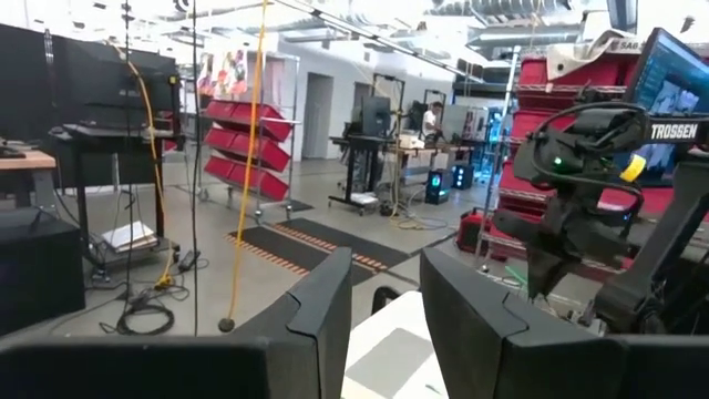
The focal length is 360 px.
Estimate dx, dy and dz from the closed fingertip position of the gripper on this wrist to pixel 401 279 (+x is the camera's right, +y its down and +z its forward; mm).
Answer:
(339, 588, 2731)

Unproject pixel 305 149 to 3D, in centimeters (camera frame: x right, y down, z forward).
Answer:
(-90.7, -93.9, 625.9)

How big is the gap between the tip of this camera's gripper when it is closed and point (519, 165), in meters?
0.44

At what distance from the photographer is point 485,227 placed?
8.981 ft

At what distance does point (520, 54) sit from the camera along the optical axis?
2.43 m

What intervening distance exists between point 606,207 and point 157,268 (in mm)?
2718

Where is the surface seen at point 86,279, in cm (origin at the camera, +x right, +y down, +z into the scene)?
(-170.0, 48.3, 223.4)

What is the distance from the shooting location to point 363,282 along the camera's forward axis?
2.73 meters

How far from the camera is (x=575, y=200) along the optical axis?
0.47m

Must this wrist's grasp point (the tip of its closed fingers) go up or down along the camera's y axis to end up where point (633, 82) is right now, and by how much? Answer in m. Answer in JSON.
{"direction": "up", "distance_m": 0.339}

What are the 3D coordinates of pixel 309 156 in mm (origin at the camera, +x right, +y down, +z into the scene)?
(-830, -804, 6262)

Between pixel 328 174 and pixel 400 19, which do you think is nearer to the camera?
pixel 400 19

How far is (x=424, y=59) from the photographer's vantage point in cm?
565.4

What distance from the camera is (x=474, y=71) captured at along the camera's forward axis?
5.67 meters

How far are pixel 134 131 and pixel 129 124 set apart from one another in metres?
0.10

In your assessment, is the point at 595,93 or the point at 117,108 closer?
the point at 595,93

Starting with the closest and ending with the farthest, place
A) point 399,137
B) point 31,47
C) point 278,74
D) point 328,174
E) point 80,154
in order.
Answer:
point 80,154, point 31,47, point 278,74, point 399,137, point 328,174

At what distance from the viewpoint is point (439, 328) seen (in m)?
0.09

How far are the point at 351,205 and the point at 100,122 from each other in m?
2.81

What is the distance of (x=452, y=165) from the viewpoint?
18.622 ft

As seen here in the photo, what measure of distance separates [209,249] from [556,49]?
9.572 ft

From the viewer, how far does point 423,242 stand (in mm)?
3709

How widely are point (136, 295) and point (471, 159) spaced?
190.86 inches

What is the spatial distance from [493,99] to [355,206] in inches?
115.30

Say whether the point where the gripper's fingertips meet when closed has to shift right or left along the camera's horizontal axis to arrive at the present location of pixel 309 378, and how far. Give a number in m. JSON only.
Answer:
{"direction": "left", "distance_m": 0.017}

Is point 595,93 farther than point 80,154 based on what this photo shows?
No

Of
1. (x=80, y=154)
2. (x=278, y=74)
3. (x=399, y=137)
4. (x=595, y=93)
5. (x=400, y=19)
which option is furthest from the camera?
(x=400, y=19)
